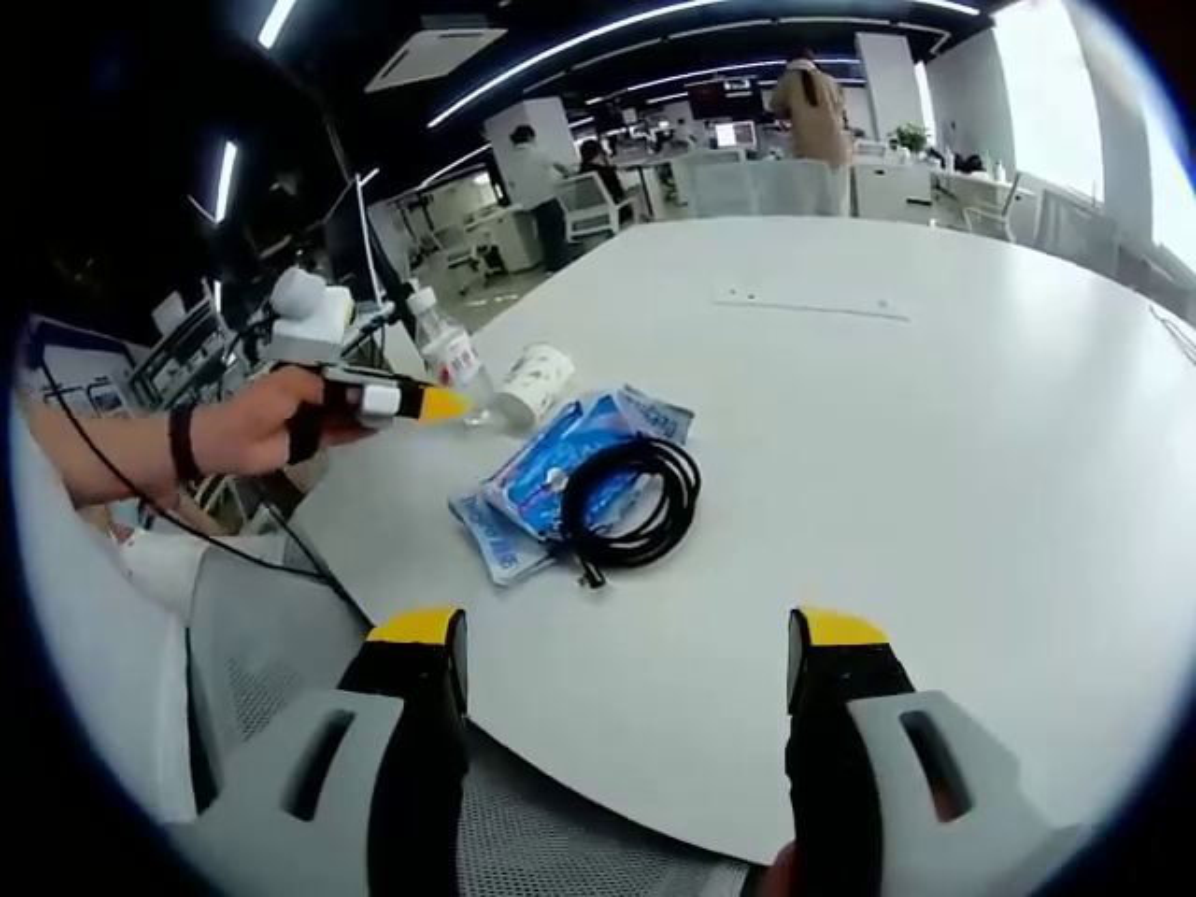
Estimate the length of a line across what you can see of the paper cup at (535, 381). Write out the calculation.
True size ≈ 9.6 cm
Edges: (510, 422), (556, 349)
Size in the image = sqrt((556 - 510)^2 + (422 - 349)^2) = 86 px
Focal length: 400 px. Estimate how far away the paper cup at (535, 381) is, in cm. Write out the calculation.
Depth = focal length * true size / size in the image = 400 * 9.6 / 86 = 44.7 cm
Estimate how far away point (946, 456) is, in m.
0.247
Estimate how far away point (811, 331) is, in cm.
43.2
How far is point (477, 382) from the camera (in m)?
0.449
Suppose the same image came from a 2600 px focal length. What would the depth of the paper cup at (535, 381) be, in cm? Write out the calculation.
Depth = focal length * true size / size in the image = 2600 * 9.6 / 86 = 290.2 cm
